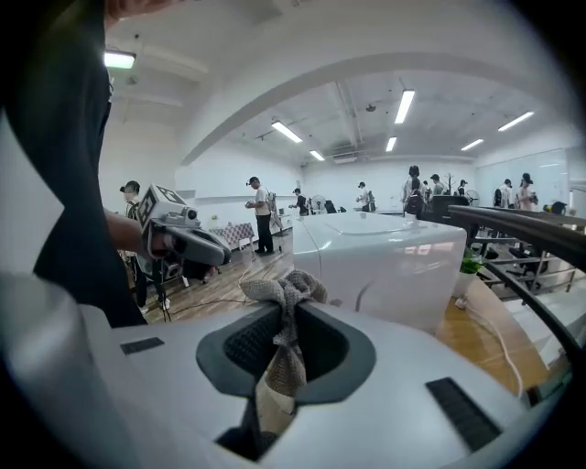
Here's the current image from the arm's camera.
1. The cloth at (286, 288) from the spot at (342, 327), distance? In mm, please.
50
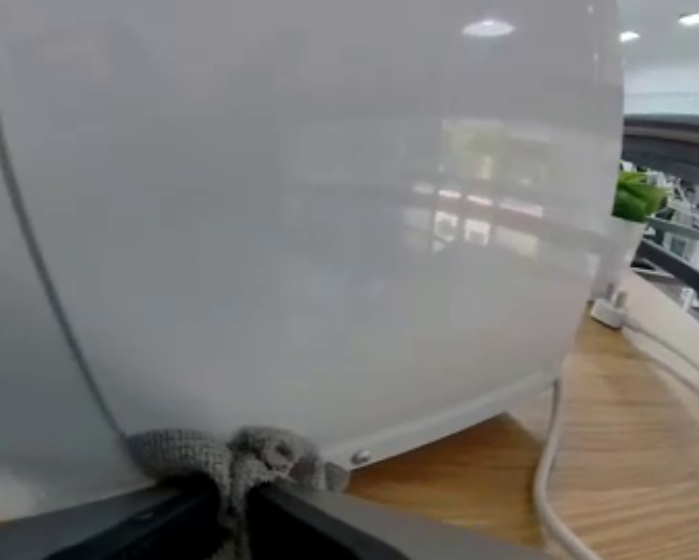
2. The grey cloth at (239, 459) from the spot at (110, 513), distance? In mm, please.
45
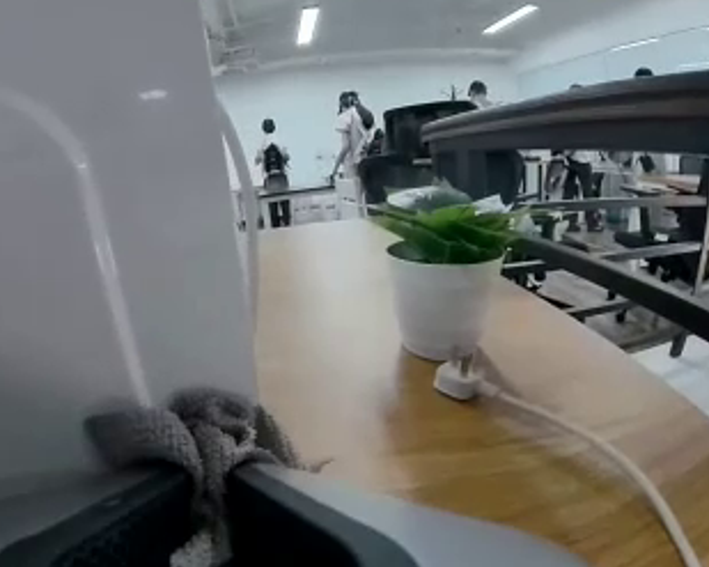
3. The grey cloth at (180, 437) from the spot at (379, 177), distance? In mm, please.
1219
